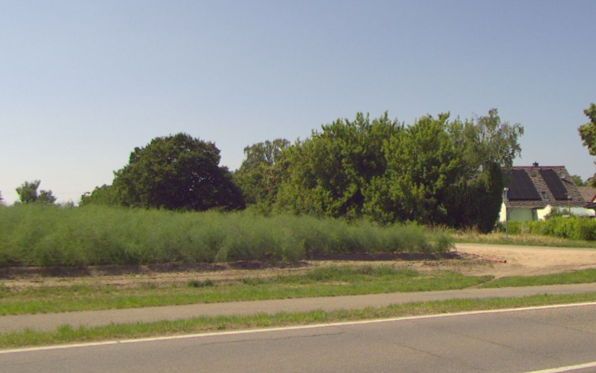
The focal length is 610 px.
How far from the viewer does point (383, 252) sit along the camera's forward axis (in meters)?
25.1

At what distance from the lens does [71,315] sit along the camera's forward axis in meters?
10.6

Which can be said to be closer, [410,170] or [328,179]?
[410,170]

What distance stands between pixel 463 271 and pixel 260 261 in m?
6.88

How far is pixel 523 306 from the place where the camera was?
32.7ft

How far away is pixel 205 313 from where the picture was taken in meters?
10.9

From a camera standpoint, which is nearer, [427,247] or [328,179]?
[427,247]

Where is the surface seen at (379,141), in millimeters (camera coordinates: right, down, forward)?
(8804, -4701, 66875)

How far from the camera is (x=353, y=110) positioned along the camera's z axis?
6709 cm

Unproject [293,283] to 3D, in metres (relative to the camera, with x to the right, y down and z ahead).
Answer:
(-0.14, 2.69, 17.56)

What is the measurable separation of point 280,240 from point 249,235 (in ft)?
3.51

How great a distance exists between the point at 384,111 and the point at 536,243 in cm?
3586

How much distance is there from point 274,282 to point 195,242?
317 centimetres

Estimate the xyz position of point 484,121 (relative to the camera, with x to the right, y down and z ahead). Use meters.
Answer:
(18.33, -6.10, 60.97)

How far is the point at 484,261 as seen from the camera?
25203 millimetres

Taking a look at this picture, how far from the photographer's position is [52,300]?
13.2 meters

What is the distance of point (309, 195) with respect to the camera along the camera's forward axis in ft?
216

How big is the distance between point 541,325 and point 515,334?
2.96ft

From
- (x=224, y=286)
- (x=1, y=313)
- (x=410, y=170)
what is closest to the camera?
(x=1, y=313)

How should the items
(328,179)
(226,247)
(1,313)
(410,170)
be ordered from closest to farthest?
(1,313) → (226,247) → (410,170) → (328,179)

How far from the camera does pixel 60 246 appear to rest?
17.3 m

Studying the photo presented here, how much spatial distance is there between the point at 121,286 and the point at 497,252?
19659 mm

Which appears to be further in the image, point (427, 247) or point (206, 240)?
point (427, 247)
